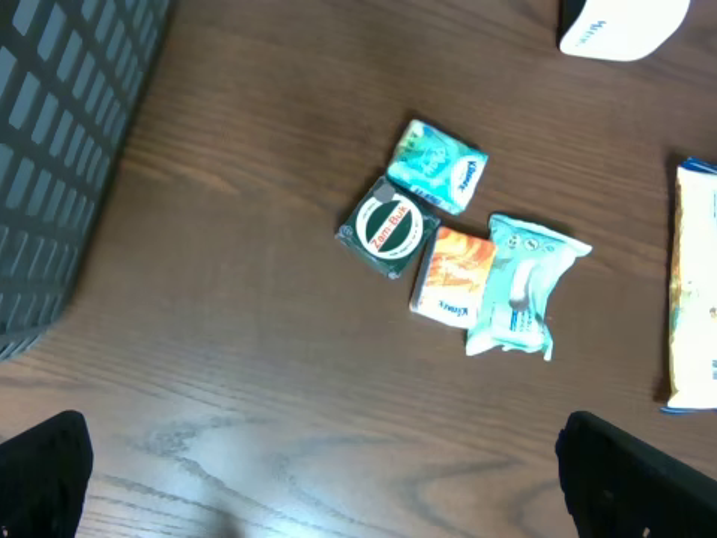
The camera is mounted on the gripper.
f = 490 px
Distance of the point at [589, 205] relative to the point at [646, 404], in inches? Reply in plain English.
Straight line: 7.4 inches.
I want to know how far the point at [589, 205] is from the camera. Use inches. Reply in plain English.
18.2 inches.
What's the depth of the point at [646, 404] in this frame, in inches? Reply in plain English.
18.0 inches or so.
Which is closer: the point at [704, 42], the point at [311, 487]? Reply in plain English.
The point at [311, 487].
